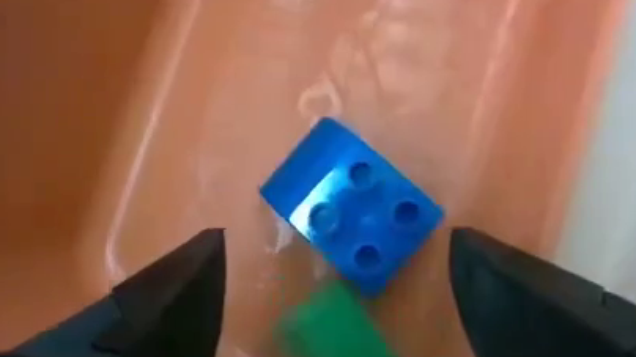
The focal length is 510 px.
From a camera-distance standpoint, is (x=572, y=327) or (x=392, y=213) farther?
(x=392, y=213)

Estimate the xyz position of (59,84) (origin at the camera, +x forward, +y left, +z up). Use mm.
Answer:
(140, 74, 27)

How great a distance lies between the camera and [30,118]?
13.3 cm

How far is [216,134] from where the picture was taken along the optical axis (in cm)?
17.0

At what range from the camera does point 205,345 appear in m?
0.09

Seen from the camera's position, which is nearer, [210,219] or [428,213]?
[428,213]

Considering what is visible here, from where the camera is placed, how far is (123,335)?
61 mm

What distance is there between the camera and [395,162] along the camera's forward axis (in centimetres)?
16.3

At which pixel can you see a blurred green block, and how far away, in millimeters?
(342, 348), 136 millimeters

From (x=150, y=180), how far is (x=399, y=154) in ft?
0.27

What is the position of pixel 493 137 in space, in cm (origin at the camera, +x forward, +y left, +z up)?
(16.0, -5.4, 1.3)

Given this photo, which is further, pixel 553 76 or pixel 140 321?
pixel 553 76

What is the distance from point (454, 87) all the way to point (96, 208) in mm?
123

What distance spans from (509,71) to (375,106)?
4.3cm

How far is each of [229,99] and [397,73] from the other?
0.185ft

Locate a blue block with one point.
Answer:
(351, 205)

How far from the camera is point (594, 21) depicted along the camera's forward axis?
12.1 cm

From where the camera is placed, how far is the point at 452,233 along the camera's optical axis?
0.11m

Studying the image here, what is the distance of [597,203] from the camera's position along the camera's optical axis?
0.523 feet
